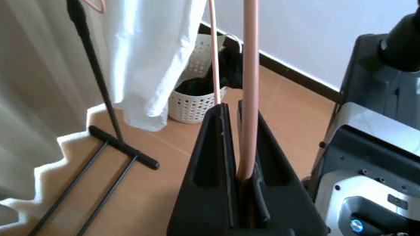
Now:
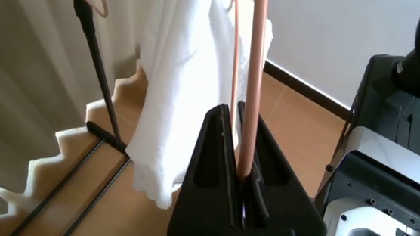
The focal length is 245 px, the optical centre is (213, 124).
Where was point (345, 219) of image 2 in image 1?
[339, 189]
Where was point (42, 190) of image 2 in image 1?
[51, 196]
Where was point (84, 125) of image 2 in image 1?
[86, 129]
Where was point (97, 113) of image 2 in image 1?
[98, 117]
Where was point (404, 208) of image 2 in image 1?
[395, 175]
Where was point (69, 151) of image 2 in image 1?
[73, 156]
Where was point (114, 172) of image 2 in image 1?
[119, 173]
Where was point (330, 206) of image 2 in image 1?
[324, 178]
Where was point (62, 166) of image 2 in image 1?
[67, 170]
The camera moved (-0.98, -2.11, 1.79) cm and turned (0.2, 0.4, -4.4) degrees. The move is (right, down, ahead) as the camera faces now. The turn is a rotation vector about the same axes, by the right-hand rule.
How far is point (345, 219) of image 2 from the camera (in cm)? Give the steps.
In image 1: (339, 189)
Lens distortion: small
Without the rotation = (339, 189) rotated by (-0.2, -0.4, 4.4) degrees = (332, 199)
Shift in y = 199 − 219 = -20 px
Pixels from centre = 199 − 124 = 75 px
Depth = (focal length × move down − pixels from centre × move ahead) / shift = (245 × (-2.11) − 75 × 1.79) / (-20) = (-516.95 − 134.25) / (-20) = -651.2 / (-20) = 32.6 cm
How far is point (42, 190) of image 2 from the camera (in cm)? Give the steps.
In image 1: (51, 196)
Lens distortion: small
Without the rotation = (51, 196) rotated by (-0.2, -0.4, 4.4) degrees = (43, 184)
Shift in y = 184 − 190 = -6 px, too small to triangulate
Depth ≈ 104.6 cm
